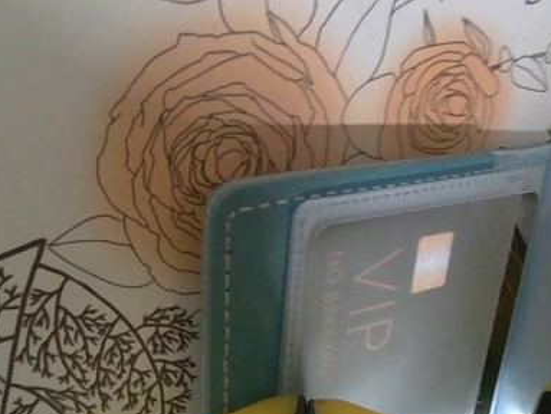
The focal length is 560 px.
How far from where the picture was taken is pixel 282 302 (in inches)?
3.41

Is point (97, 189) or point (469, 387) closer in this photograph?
point (97, 189)

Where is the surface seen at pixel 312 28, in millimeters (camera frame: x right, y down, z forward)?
(6, -27, 85)

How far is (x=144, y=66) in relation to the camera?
76mm

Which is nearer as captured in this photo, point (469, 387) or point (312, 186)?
point (312, 186)

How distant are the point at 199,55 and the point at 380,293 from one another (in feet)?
0.16

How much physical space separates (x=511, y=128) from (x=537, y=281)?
1.32 inches

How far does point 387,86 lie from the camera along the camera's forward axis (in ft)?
0.31

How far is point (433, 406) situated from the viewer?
11.4cm

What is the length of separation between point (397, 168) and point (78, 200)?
0.161ft

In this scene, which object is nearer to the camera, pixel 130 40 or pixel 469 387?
pixel 130 40

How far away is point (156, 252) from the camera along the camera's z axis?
0.279 ft

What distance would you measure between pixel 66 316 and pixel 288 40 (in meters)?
0.05

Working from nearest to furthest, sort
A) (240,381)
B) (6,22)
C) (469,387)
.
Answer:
(6,22)
(240,381)
(469,387)

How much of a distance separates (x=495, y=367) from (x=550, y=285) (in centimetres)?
2.2

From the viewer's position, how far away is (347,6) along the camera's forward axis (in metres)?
0.09

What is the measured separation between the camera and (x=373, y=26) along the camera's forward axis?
9.0 cm

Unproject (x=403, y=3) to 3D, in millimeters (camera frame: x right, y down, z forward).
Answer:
(21, -33, 91)

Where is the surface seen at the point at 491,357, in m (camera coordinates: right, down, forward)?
(0.047, 0.033, 0.120)

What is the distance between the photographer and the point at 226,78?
0.08 meters

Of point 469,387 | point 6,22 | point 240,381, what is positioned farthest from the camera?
point 469,387

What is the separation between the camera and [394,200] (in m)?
0.09

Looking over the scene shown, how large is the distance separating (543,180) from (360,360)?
5.2 centimetres
